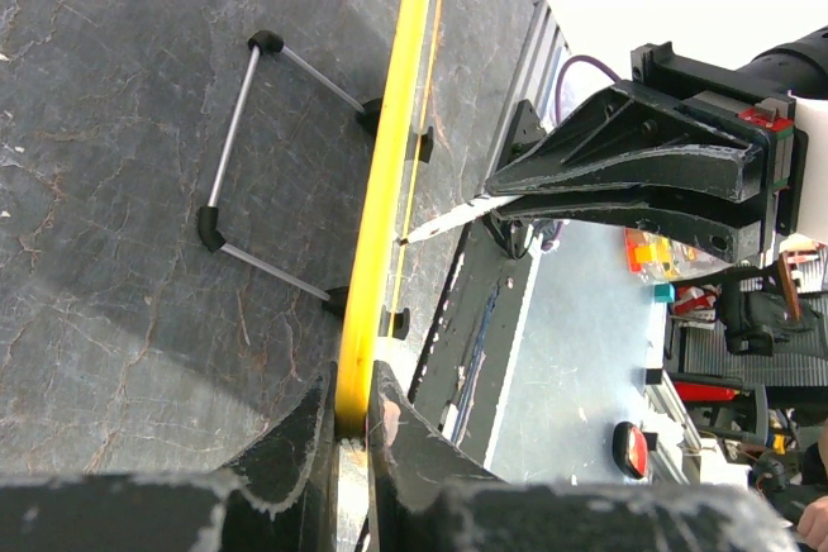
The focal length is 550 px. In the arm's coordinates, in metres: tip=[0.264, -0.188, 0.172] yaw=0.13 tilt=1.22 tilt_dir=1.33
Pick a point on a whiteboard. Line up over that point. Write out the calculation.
Whiteboard: at (386, 190)
Where the gripper would land: (116, 390)
Gap right in the image: about -0.026 m (measured in the arm's xy plane; from this camera angle, the point appears right of the landing spot)
Gap up in the image: about 0.035 m
Image right, in the arm's axes = (cos(yaw), sin(yaw)) = (cos(0.13), sin(0.13)) = (0.992, 0.130)
Image up, in the arm's axes = (-sin(yaw), cos(yaw)) = (-0.130, 0.992)
Move = gap right * image right + gap up * image up = -0.026 * (0.992, 0.130) + 0.035 * (-0.130, 0.992) = (-0.030, 0.031) m
Target = tip + move = (0.264, -0.188) + (-0.030, 0.031) = (0.234, -0.157) m
Distance to move = sqrt((-0.030)^2 + 0.031^2) = 0.043 m
Lined up before the move (within 0.02 m)? 0.043 >= 0.02, so no
